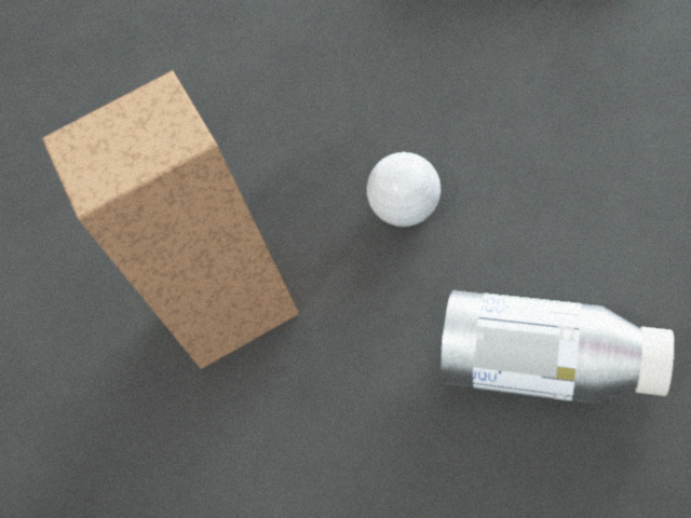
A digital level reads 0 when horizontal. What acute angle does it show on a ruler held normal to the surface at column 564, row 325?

Approx. 83°.

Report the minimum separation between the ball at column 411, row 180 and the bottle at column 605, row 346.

Approx. 5.2 cm.

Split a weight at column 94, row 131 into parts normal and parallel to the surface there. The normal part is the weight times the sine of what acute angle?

Approx. 90°.

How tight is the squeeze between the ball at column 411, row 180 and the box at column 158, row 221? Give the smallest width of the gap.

Approx. 6.3 cm.

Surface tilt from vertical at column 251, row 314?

Approx. 0°.

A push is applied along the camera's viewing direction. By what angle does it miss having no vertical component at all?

Approx. 59°.

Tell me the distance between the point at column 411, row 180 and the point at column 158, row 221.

Approx. 15.1 cm.

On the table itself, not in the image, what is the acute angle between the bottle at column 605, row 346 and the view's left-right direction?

Approx. 12°.

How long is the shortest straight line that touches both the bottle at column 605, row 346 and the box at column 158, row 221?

Approx. 8.4 cm.

